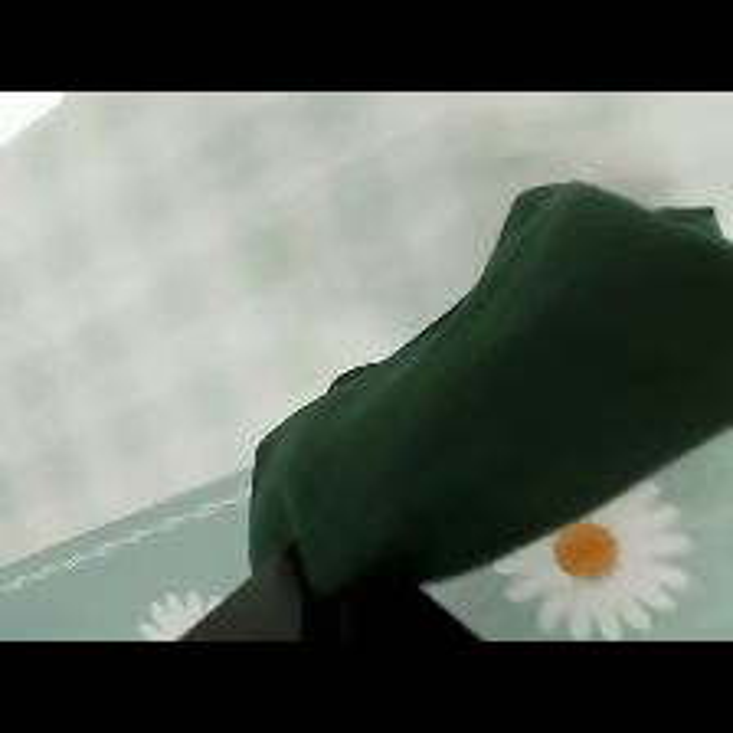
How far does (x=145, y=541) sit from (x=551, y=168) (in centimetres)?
41.3

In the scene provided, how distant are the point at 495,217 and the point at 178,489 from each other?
1.041ft

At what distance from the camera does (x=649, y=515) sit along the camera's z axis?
47.3cm

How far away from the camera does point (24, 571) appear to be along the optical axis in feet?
2.18

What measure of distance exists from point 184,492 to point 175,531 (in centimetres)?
3.4

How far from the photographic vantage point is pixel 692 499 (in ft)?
1.52

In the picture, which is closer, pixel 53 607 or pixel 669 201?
pixel 669 201

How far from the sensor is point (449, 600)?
527mm

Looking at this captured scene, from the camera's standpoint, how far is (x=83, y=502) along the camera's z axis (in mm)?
642

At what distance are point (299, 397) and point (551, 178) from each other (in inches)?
8.96

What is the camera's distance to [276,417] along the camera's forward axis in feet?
1.86

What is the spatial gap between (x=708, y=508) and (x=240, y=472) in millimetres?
321

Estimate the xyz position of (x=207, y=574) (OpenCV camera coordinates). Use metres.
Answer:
(-0.088, 0.133, 0.597)

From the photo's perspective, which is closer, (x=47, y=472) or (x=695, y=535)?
(x=695, y=535)

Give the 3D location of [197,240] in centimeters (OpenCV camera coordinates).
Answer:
(-9.2, -12.7, 57.2)

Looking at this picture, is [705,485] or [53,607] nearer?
[705,485]

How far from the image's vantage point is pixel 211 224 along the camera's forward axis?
1.860 feet

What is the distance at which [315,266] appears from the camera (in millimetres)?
543

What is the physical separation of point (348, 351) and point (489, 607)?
0.20m

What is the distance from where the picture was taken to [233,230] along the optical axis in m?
0.56

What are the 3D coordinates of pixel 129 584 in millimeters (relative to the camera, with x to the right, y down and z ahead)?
(-157, 147, 624)
